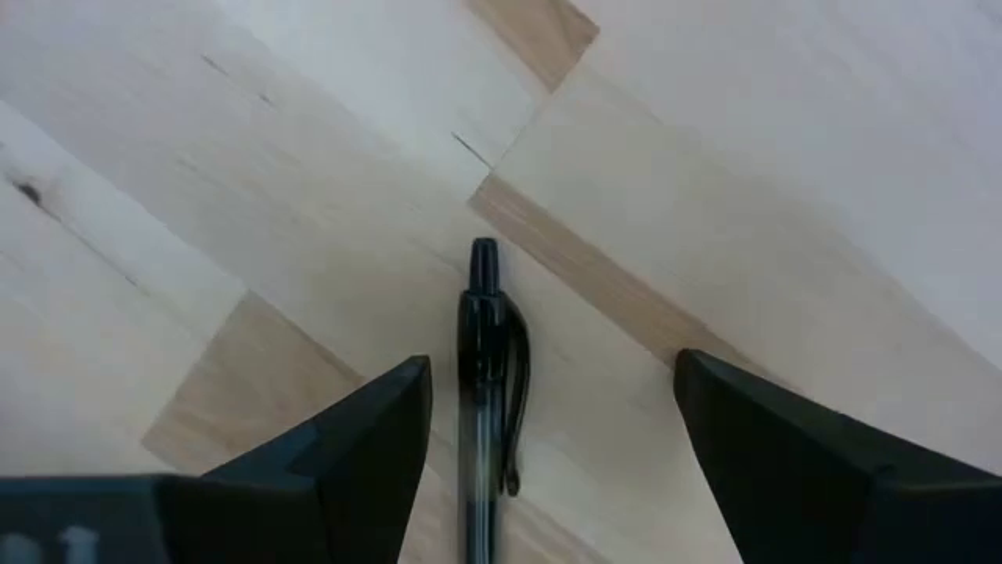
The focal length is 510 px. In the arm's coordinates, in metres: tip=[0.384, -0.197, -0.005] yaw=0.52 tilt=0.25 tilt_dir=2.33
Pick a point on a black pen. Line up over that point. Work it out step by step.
Black pen: at (489, 394)
Where the gripper would land: (553, 376)
Error right in the image ~ -0.014 m
Error up in the image ~ -0.001 m
Image right, in the arm's axes = (cos(yaw), sin(yaw)) = (cos(0.52), sin(0.52)) = (0.868, 0.497)
Image up, in the arm's axes = (-sin(yaw), cos(yaw)) = (-0.497, 0.868)
Move = error right * image right + error up * image up = -0.014 * (0.868, 0.497) + (-0.001) * (-0.497, 0.868) = (-0.012, -0.008) m
Goal = tip + move = (0.384, -0.197) + (-0.012, -0.008) = (0.372, -0.205) m
Length of the move = sqrt((-0.012)**2 + (-0.008)**2) = 0.014 m
Lined up already (within 0.02 m)? 0.014 < 0.02, so yes
